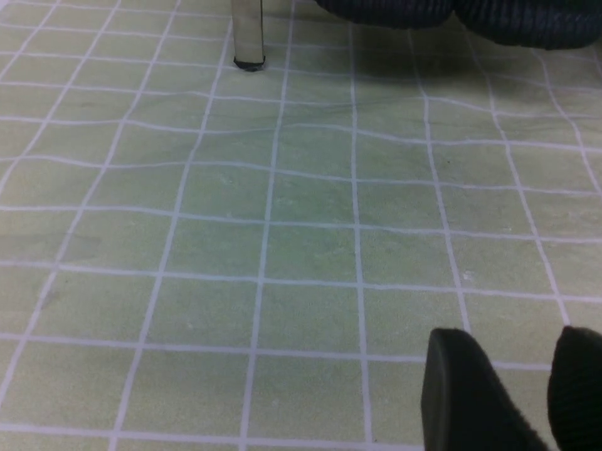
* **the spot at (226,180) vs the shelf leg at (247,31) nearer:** spot at (226,180)
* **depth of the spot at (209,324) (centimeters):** 25.5
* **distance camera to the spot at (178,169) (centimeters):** 33.5
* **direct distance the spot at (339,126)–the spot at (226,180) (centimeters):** 9.2
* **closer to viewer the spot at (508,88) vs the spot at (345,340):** spot at (345,340)
